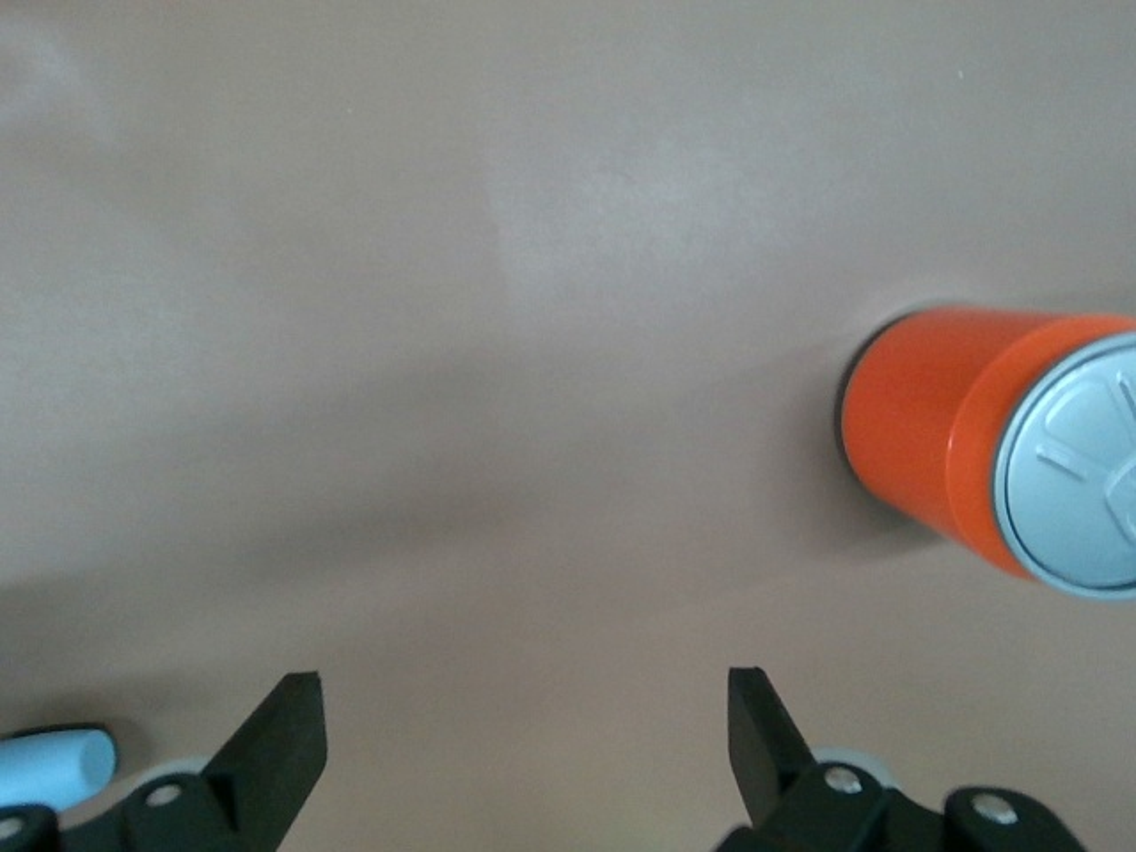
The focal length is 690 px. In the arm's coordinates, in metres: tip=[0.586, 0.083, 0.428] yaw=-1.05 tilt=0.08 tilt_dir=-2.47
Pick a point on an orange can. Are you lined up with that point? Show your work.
Orange can: pixel (987, 421)
Going straight down, the gripper lands at: (548, 401)
Gap right in the picture ≈ 0.266 m
Gap up in the picture ≈ 0.014 m, after correcting for the viewing angle (in raw pixels, the point is below the landing spot)
Picture right, in the arm's axes = (cos(yaw), sin(yaw)) = (cos(-1.05), sin(-1.05)) = (0.498, -0.867)
Picture up, in the arm's axes = (-sin(yaw), cos(yaw)) = (0.867, 0.498)
Move = gap right × picture right + gap up × picture up = 0.266 × (0.498, -0.867) + 0.014 × (0.867, 0.498) = (0.145, -0.224) m
Goal = tip + move = (0.586, 0.083) + (0.145, -0.224) = (0.731, -0.141) m
Length of the move = √(0.145² + (-0.224)²) = 0.267 m
Lined up (within 0.02 m)? 0.267 ≥ 0.02, so no
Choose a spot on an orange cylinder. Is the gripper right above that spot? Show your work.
Orange cylinder: pixel (936, 389)
Going straight down, the gripper lands at: (548, 401)
Gap right in the picture ≈ 0.264 m
Gap up in the picture ≈ 0.026 m
Picture right, in the arm's axes = (cos(yaw), sin(yaw)) = (cos(-1.05), sin(-1.05)) = (0.498, -0.867)
Picture up, in the arm's axes = (-sin(yaw), cos(yaw)) = (0.867, 0.498)
Move = gap right × picture right + gap up × picture up = 0.264 × (0.498, -0.867) + 0.026 × (0.867, 0.498) = (0.154, -0.216) m
Goal = tip + move = (0.586, 0.083) + (0.154, -0.216) = (0.740, -0.133) m
Length of the move = √(0.154² + (-0.216)²) = 0.265 m
Lined up (within 0.02 m)? 0.265 ≥ 0.02, so no
